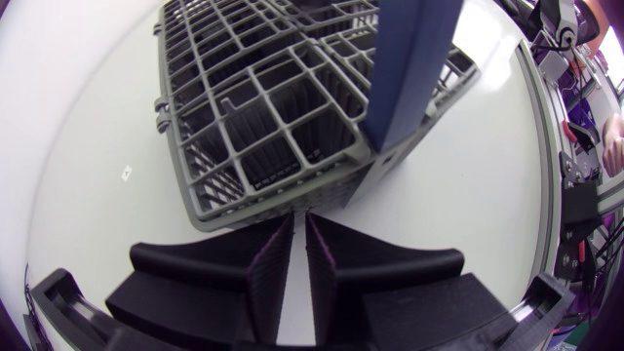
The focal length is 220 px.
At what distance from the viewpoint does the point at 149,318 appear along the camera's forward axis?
0.090 ft

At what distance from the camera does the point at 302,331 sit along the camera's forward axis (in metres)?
0.142

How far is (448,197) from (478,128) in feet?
0.338

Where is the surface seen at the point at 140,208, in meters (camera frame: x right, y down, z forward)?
(-0.179, 0.054, 0.193)

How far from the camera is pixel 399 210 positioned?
0.175 m

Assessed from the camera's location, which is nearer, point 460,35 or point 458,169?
point 458,169

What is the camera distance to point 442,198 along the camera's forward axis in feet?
0.571

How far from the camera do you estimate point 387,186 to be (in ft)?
0.603

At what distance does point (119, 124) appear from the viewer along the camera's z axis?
245 millimetres

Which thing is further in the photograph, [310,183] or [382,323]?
[310,183]

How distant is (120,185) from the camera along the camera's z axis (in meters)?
0.206

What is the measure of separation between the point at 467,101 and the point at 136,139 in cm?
42.4

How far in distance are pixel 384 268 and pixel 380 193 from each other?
15.2 centimetres

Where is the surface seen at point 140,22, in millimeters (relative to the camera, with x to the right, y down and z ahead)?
(-437, -368, 389)

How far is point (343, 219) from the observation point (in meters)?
0.177

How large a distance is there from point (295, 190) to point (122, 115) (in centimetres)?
33.3

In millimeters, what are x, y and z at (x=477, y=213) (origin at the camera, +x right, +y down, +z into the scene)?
(172, 53, 164)

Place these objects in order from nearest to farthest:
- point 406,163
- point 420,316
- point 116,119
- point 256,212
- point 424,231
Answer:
point 420,316 → point 256,212 → point 424,231 → point 406,163 → point 116,119

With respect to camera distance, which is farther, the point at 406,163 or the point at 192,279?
the point at 406,163

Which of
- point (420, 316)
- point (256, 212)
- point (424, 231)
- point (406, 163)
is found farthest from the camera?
point (406, 163)

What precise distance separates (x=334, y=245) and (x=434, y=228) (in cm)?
15.4

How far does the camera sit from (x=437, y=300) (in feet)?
0.107

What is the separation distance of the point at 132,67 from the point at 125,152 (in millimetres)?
201
